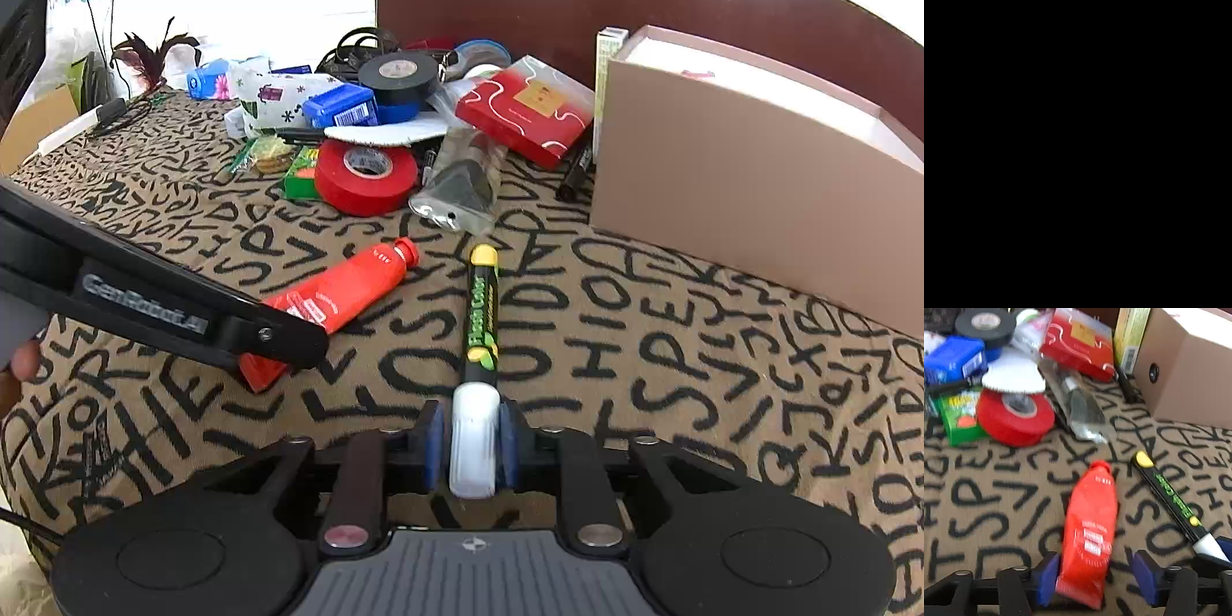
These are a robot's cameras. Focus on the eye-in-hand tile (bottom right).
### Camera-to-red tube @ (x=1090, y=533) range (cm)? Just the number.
15.7

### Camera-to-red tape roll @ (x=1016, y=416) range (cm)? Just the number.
22.0

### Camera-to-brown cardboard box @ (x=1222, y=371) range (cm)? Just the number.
25.0

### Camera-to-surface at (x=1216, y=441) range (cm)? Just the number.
30.0

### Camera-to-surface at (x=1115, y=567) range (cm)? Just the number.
16.8

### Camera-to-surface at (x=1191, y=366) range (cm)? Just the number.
24.9

